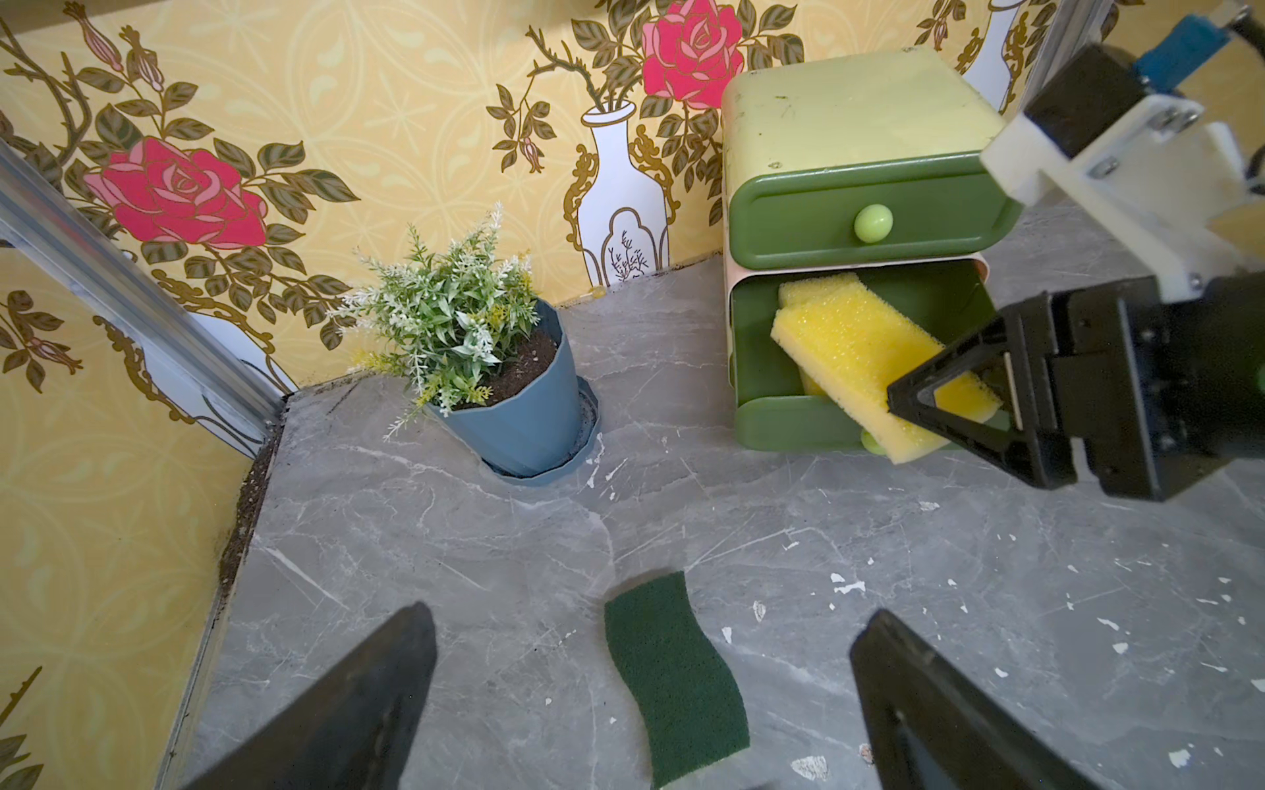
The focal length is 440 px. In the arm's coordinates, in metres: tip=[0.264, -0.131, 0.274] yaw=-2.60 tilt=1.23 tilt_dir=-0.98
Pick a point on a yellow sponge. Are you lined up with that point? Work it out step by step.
Yellow sponge: at (845, 336)
Going straight down, the gripper lands at: (690, 760)
Gap right in the image ≈ 0.120 m
Gap up in the image ≈ 0.184 m
Image right, in the arm's axes = (cos(yaw), sin(yaw)) = (cos(-2.60), sin(-2.60)) = (-0.857, -0.516)
Image up, in the arm's axes = (-sin(yaw), cos(yaw)) = (0.516, -0.857)
Move = gap right × image right + gap up × image up = 0.120 × (-0.857, -0.516) + 0.184 × (0.516, -0.857) = (-0.008, -0.220) m
New position = tip + move = (0.264, -0.131) + (-0.008, -0.220) = (0.256, -0.351) m
Distance to move = √((-0.008)² + (-0.220)²) = 0.220 m
Lined up (within 0.02 m)? 0.220 ≥ 0.02, so no
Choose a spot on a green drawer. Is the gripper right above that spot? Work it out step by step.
Green drawer: at (792, 212)
Going straight down, the gripper lands at: (690, 760)
Gap right in the image ≈ 0.092 m
Gap up in the image ≈ 0.233 m
Image right, in the arm's axes = (cos(yaw), sin(yaw)) = (cos(-2.60), sin(-2.60)) = (-0.857, -0.516)
Image up, in the arm's axes = (-sin(yaw), cos(yaw)) = (0.516, -0.857)
Move = gap right × image right + gap up × image up = 0.092 × (-0.857, -0.516) + 0.233 × (0.516, -0.857) = (0.041, -0.247) m
New position = tip + move = (0.264, -0.131) + (0.041, -0.247) = (0.305, -0.378) m
Distance to move = √(0.041² + (-0.247)²) = 0.250 m
Lined up (within 0.02 m)? 0.250 ≥ 0.02, so no
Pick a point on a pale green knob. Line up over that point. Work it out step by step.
Pale green knob: at (871, 223)
Going straight down, the gripper lands at: (690, 760)
Gap right in the image ≈ 0.135 m
Gap up in the image ≈ 0.217 m
Image right, in the arm's axes = (cos(yaw), sin(yaw)) = (cos(-2.60), sin(-2.60)) = (-0.857, -0.516)
Image up, in the arm's axes = (-sin(yaw), cos(yaw)) = (0.516, -0.857)
Move = gap right × image right + gap up × image up = 0.135 × (-0.857, -0.516) + 0.217 × (0.516, -0.857) = (-0.004, -0.256) m
New position = tip + move = (0.264, -0.131) + (-0.004, -0.256) = (0.260, -0.387) m
Distance to move = √((-0.004)² + (-0.256)²) = 0.256 m
Lined up to begin with (within 0.02 m)? 0.256 ≥ 0.02, so no
